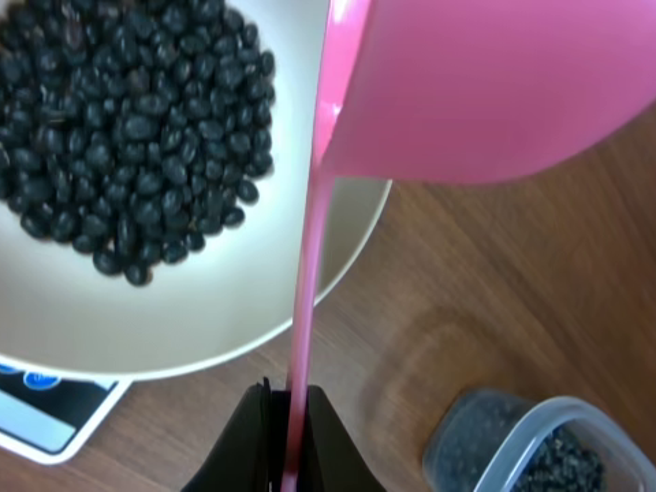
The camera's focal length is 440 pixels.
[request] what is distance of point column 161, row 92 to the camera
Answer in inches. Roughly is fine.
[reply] 6 inches
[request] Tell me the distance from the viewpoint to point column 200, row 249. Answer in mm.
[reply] 183 millimeters
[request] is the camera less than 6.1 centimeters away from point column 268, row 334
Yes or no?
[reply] No
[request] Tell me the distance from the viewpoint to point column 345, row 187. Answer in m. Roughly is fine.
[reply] 0.16 meters
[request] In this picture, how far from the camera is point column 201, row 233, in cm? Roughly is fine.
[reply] 18 centimeters
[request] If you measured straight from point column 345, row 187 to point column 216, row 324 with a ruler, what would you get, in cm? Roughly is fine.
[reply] 7 centimeters
